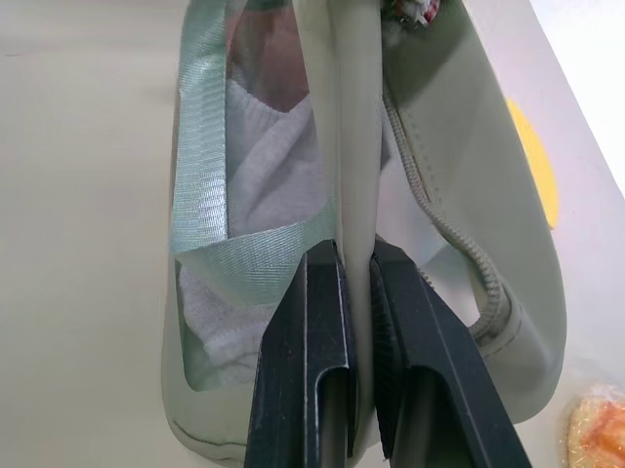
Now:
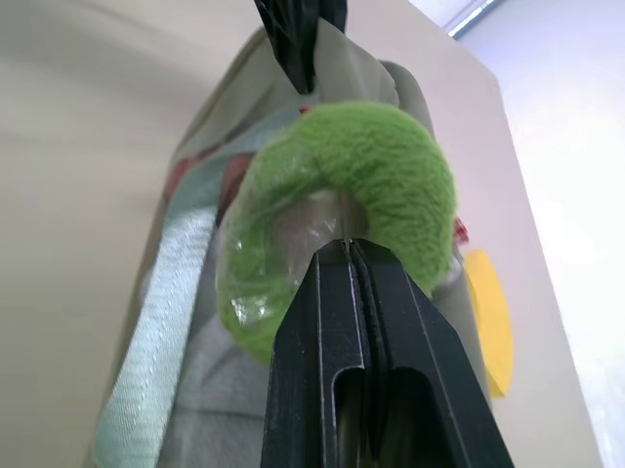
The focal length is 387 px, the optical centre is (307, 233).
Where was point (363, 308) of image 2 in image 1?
on the gripper
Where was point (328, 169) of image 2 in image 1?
out of view
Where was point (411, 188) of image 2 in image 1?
out of view
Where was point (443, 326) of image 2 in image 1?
on the gripper
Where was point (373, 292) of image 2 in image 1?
on the gripper
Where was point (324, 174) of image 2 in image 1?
moved
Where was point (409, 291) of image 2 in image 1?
on the gripper
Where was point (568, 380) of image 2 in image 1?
[623, 234]
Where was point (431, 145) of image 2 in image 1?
out of view
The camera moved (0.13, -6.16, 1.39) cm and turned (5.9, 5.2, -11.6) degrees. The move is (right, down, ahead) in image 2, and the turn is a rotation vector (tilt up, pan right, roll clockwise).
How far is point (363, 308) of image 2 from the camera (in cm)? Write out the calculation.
In image 1: it moves with the camera, so can't triangulate
Depth: about 6.8 cm
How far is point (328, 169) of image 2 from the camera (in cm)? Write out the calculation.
In image 1: out of view, so can't triangulate
Depth: about 9.7 cm
